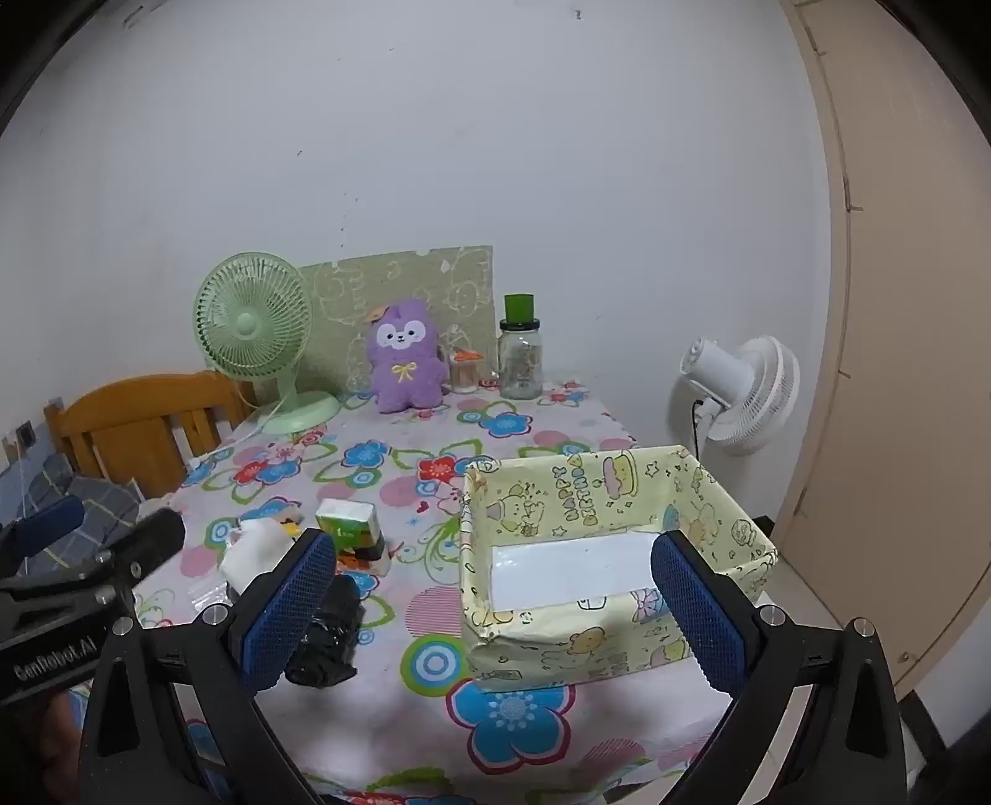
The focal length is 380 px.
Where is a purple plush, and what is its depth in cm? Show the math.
Position in the image: (407, 370)
Edge pixels: (369, 359), (437, 351)
Size in pixels = sqrt((437 - 369)**2 + (359 - 351)**2) = 68 px
Physical size ~ 13.0 cm
Depth = focal length * physical size / size in pixels = 380 * 13.0 / 68 = 72.6 cm
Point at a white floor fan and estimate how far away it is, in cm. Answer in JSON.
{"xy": [748, 387], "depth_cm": 69.2}
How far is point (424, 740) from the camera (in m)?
0.181
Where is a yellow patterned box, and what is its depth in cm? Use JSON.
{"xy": [518, 501], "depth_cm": 32.1}
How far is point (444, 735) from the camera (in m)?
0.186
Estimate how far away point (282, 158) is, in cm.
56.8
